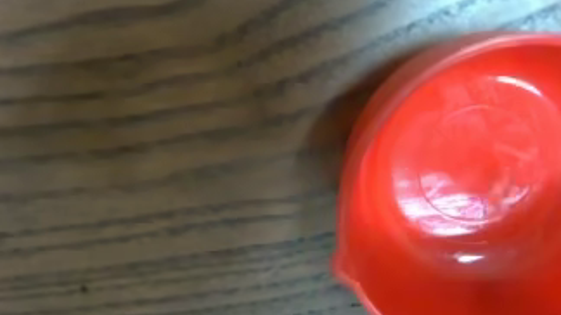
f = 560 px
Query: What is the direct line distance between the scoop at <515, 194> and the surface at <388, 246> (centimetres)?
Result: 3.1 centimeters.
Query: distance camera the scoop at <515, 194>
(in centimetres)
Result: 12.0 centimeters.
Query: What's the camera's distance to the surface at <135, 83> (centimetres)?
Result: 13.1 centimeters.
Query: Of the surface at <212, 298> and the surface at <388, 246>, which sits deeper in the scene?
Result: The surface at <212, 298>.
